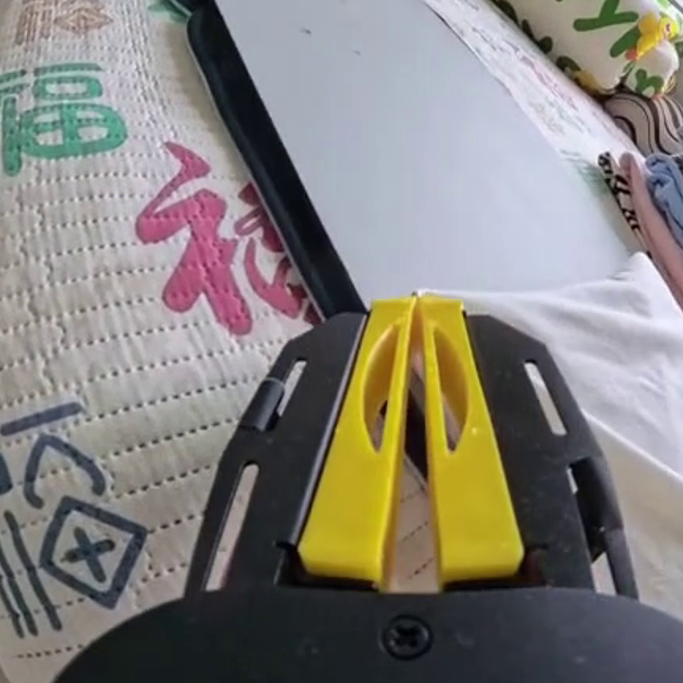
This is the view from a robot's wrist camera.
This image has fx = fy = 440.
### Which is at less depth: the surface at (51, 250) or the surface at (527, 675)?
The nearer one is the surface at (527, 675).

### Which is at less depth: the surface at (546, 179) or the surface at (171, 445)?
The nearer one is the surface at (171, 445).

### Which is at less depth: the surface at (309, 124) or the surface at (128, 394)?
The nearer one is the surface at (128, 394).

